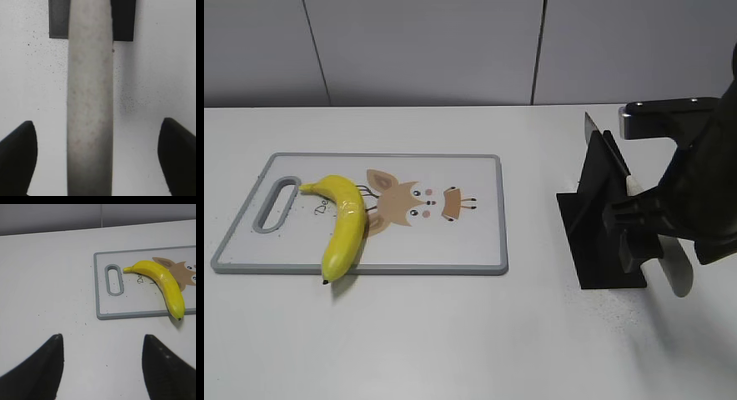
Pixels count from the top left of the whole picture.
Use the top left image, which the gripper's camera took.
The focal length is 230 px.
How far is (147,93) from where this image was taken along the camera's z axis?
0.780 ft

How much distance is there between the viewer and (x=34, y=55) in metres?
0.22

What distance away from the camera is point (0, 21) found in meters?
0.21

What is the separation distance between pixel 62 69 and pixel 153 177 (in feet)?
0.52

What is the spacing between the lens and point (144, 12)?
21.4cm

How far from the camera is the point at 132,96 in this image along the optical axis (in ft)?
0.78

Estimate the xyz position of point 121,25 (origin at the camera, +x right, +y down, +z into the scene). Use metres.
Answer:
(0.022, -0.067, 0.212)

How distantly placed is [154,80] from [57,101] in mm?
101

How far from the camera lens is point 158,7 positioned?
0.698 ft

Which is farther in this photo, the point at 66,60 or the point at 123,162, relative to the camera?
the point at 123,162

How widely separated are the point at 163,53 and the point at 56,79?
0.11 m

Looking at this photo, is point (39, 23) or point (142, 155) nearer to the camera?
point (39, 23)

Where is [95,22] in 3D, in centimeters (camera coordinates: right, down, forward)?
(-0.1, -2.6, 8.1)

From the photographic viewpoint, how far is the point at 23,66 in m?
0.23

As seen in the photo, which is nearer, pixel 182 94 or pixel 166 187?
pixel 182 94

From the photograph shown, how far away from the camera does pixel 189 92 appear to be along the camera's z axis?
23.9 centimetres

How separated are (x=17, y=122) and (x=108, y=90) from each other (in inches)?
7.10
